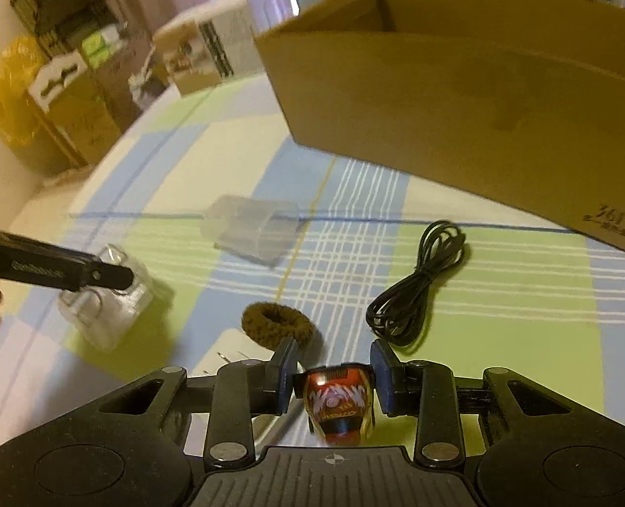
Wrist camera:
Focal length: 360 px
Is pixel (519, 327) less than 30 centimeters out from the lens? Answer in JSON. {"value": true}
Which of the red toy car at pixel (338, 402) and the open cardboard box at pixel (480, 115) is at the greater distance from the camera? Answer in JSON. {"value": "open cardboard box"}
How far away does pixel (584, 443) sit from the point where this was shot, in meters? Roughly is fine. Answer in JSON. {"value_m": 0.05}
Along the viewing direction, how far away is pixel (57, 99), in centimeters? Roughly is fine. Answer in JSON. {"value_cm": 96}
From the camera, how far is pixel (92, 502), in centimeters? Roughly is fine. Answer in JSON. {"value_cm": 4}
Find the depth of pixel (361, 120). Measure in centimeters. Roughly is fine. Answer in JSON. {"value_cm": 28}
